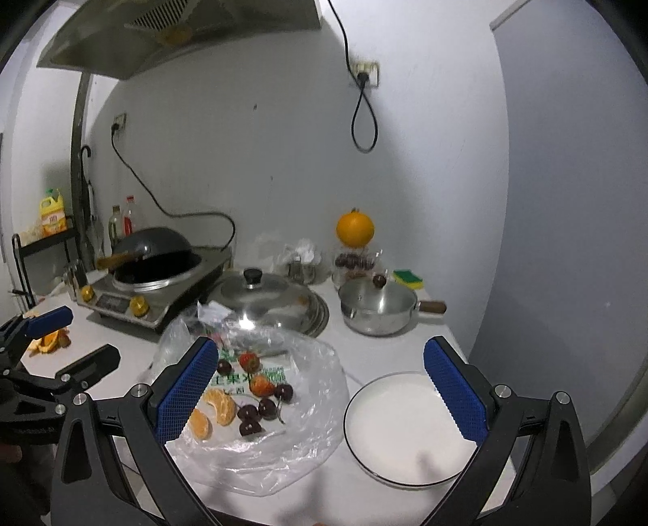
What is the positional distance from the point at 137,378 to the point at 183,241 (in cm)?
47.5

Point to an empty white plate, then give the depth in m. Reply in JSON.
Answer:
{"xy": [399, 429], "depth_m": 0.263}

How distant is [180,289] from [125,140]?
2.632ft

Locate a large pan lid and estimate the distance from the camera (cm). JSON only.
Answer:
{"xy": [267, 295], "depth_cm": 50.0}

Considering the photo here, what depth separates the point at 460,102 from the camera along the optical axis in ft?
1.859

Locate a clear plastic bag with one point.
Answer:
(308, 389)

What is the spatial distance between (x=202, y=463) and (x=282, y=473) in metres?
0.098

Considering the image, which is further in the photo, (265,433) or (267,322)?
(267,322)

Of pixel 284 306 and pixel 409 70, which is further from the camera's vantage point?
pixel 409 70

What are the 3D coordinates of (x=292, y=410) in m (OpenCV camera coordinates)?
(-0.039, 0.202, 0.301)

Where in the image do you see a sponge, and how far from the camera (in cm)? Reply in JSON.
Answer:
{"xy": [409, 277], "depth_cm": 70.4}

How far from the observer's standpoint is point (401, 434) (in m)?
0.255

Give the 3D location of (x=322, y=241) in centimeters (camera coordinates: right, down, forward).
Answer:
(0.7, -7.0, 76.4)

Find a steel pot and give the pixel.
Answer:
[377, 308]

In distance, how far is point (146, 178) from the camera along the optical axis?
75.2 cm

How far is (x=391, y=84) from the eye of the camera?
583 millimetres

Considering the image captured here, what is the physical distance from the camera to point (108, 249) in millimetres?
833

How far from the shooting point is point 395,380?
1.061ft

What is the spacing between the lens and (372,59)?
22.03 inches

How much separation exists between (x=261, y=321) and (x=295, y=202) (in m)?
0.408

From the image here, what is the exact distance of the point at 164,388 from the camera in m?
0.066

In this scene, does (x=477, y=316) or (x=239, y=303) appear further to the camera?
(x=477, y=316)
